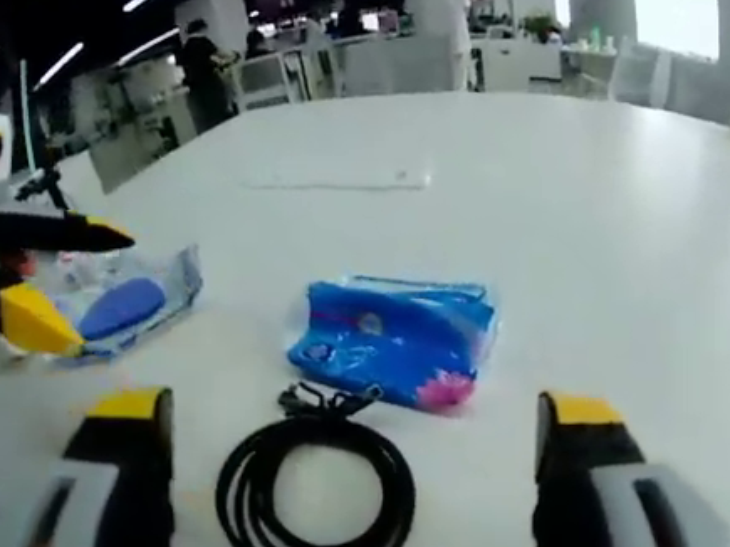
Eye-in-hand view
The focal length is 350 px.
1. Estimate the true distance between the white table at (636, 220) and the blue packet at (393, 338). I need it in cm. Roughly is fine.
32 cm
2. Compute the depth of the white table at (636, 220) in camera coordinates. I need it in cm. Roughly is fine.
31 cm
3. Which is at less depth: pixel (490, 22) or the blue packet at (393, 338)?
the blue packet at (393, 338)
